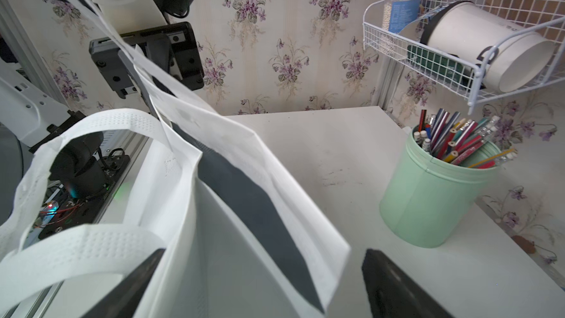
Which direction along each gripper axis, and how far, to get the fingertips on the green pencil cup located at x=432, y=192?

The gripper should go 0.224 m right, 0.103 m down and 0.169 m forward.

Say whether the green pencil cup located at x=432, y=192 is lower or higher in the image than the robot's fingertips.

The green pencil cup located at x=432, y=192 is higher in the image.

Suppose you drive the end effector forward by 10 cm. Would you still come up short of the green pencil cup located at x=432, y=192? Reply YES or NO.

YES

